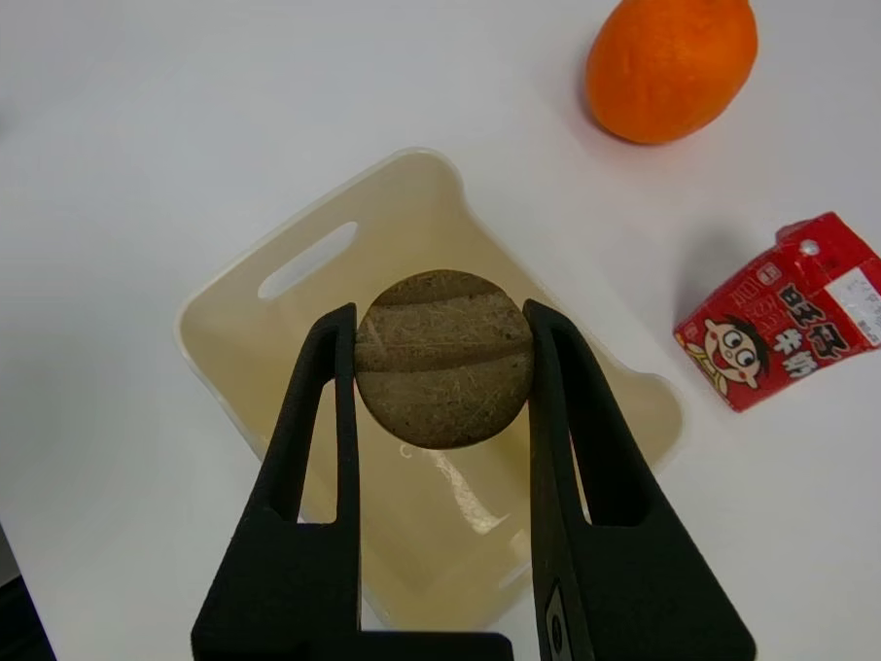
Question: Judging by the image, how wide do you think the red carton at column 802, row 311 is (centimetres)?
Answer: 4.7 cm

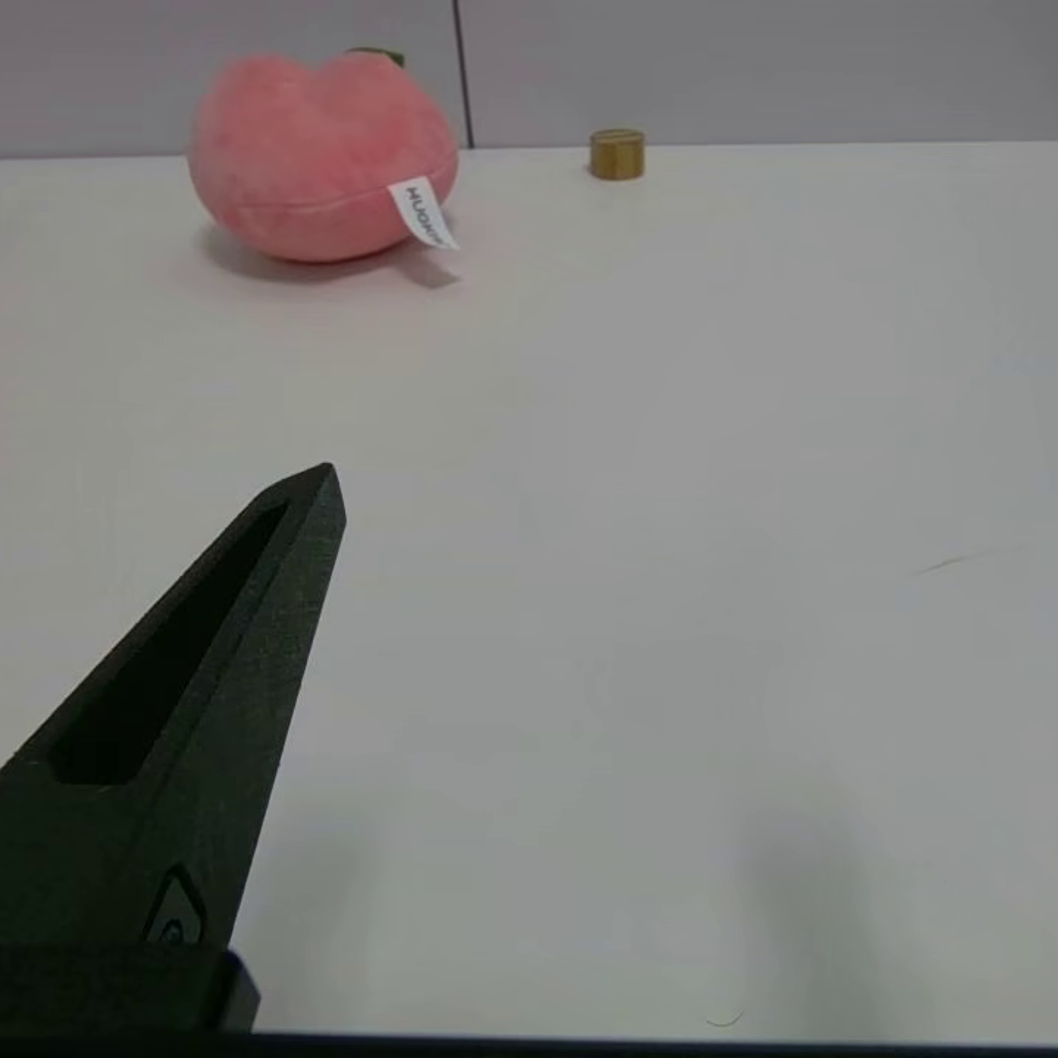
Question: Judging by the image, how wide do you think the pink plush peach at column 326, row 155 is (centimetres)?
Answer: 8.5 cm

